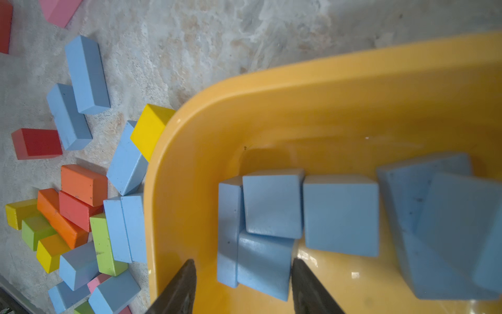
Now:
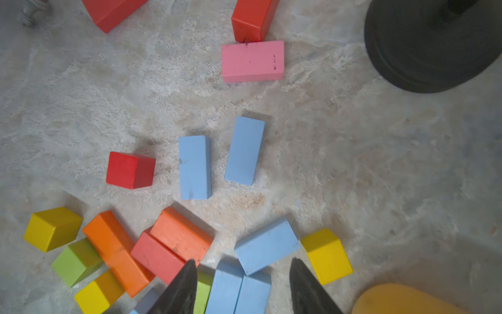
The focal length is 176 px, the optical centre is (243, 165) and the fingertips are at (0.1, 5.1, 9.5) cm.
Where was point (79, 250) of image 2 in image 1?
[31, 221]
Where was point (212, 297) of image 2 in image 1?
[109, 226]
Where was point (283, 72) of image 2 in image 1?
out of view
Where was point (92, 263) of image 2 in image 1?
[40, 229]
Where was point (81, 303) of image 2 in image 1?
[41, 261]
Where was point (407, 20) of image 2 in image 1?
out of view
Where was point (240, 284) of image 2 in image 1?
[121, 205]
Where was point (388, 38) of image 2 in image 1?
out of view
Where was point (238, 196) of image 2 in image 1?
[107, 126]
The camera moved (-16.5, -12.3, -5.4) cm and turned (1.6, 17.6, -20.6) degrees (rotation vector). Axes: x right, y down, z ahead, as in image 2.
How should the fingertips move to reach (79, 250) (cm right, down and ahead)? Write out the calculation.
Match in image 1: (31, 221)
Lens distortion: small
With the camera's turn undone = (31, 221) rotated by (-1.6, -17.6, 20.6) degrees = (-209, 119)
Parallax in x = -209 - 79 = -288 px
Pixels from centre = -209 - 243 = -452 px
Depth = (focal length * move right - pixels from centre * move ahead) / parallax = (176 * (-16.5) - (-452) * (-5.4)) / (-288) = (-2904 - 2440.8) / (-288) = -5344.8 / (-288) = 18.6 cm
Right of the camera ~ -17.4 cm
Down from the camera ~ 8.3 cm
Offset = (right, down, depth) - fingertips = (-17.4, 8.3, 18.6) - (0.1, 5.1, 9.5) = (-17.5, 3.2, 9.1) cm
Between the fingers? no
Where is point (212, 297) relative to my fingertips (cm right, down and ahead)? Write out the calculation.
Match in image 1: (109, 226)
Lens distortion: small
With the camera's turn undone = (109, 226) rotated by (-1.6, -17.6, 20.6) degrees = (-31, 173)
Parallax in x = -31 - 212 = -243 px
Pixels from centre = -31 - 243 = -274 px
Depth = (focal length * move right - pixels from centre * move ahead) / parallax = (176 * (-16.5) - (-274) * (-5.4)) / (-243) = (-2904 - 1479.6) / (-243) = -4383.6 / (-243) = 18.0 cm
Right of the camera ~ -3.2 cm
Down from the camera ~ 12.5 cm
Offset = (right, down, depth) - fingertips = (-3.2, 12.5, 18.0) - (0.1, 5.1, 9.5) = (-3.3, 7.4, 8.5) cm
Between the fingers? no
